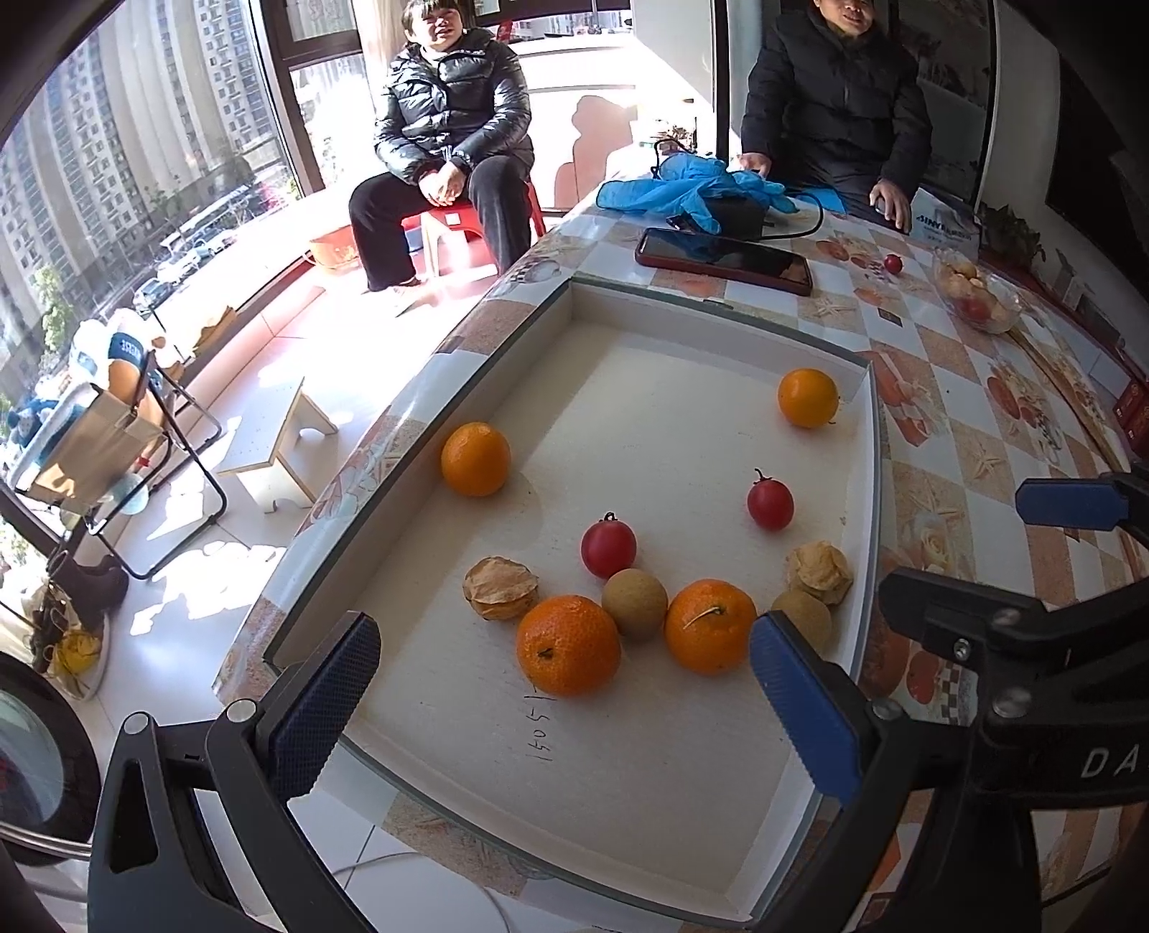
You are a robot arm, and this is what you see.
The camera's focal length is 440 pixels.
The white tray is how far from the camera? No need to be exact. It's 5 inches away.
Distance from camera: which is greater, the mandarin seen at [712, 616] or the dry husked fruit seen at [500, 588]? Farther: the dry husked fruit
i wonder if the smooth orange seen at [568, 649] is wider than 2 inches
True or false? false
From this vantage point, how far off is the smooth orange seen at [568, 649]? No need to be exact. Depth: 5 inches.
